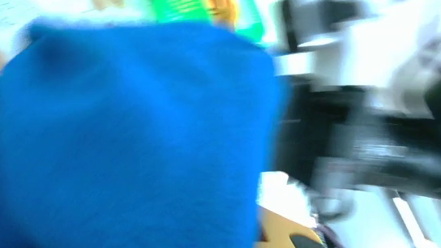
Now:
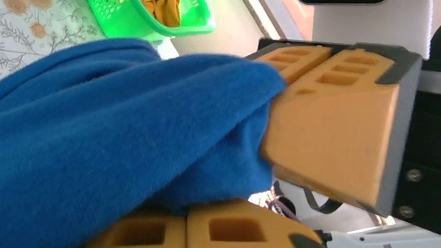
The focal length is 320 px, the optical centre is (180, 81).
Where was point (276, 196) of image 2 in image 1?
[321, 224]
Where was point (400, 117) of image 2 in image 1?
out of view
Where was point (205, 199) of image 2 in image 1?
on the gripper
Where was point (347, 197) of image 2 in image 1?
moved
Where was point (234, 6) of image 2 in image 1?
hidden
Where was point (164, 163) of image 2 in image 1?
moved
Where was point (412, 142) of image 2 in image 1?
out of view
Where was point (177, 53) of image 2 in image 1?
hidden
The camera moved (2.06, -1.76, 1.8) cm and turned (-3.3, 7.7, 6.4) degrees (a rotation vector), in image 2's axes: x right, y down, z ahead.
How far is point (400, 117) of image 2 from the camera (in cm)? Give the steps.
In image 1: out of view, so can't triangulate
Depth by eye ≈ 8.9 cm
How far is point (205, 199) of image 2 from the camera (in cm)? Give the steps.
In image 1: it moves with the camera, so can't triangulate
Depth by eye ≈ 7.4 cm
